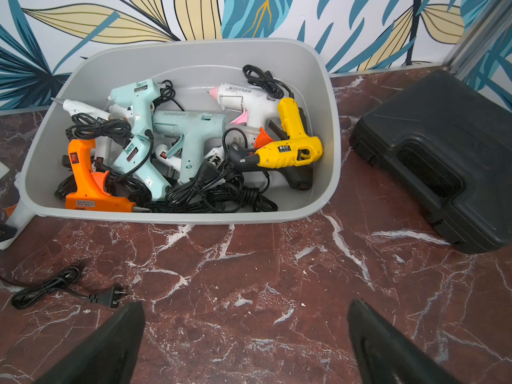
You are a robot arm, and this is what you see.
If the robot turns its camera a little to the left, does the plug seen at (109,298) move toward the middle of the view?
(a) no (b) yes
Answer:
b
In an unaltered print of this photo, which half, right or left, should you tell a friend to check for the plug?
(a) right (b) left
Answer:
b
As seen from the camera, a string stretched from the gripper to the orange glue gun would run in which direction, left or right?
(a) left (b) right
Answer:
a
